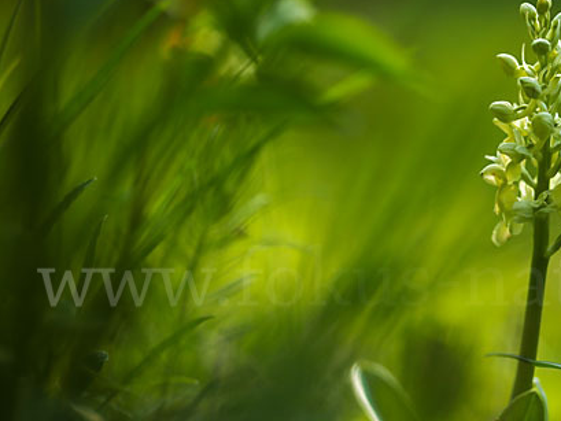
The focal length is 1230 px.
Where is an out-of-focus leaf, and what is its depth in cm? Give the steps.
Location: (254, 100)
Endpoints: (188, 102), (314, 100)
Apparent size = √((314 - 188)² + (102 - 100)²) = 126 px
Physical size ≈ 3.5 cm
Distance = focal length · physical size / apparent size = 1230 · 3.5 / 126 = 34.2 cm
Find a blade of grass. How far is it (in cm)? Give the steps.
Location: (104, 71)
Endpoints: (54, 133), (162, 3)
Apparent size = √((162 - 54)² + (133 - 3)²) = 169 px
Physical size ≈ 4.3 cm
Distance = focal length · physical size / apparent size = 1230 · 4.3 / 169 = 31.3 cm
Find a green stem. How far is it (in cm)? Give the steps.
Location: (535, 290)
Endpoints: (524, 391), (546, 141)
Apparent size = √((546 - 524)² + (391 - 141)²) = 251 px
Physical size ≈ 6.7 cm
Distance = focal length · physical size / apparent size = 1230 · 6.7 / 251 = 32.8 cm
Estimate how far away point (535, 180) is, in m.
0.35
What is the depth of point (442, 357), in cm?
42.2
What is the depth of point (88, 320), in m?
0.28
